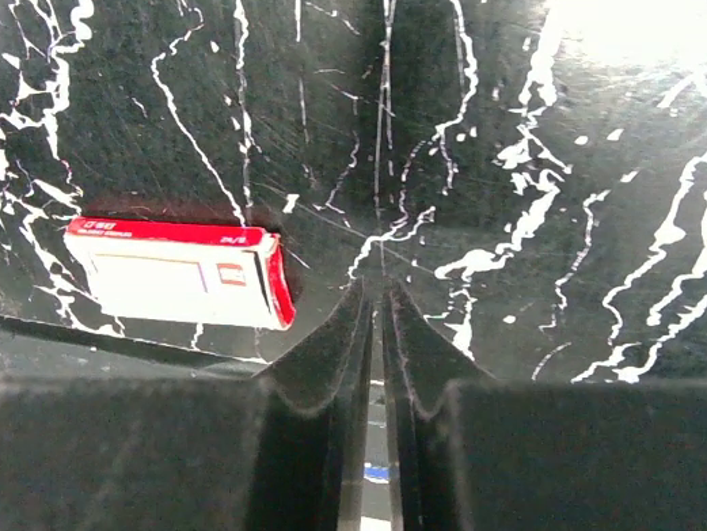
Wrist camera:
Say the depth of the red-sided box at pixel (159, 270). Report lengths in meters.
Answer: I'd say 0.179 m.
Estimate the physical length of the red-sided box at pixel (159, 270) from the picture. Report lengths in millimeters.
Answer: 70 mm.
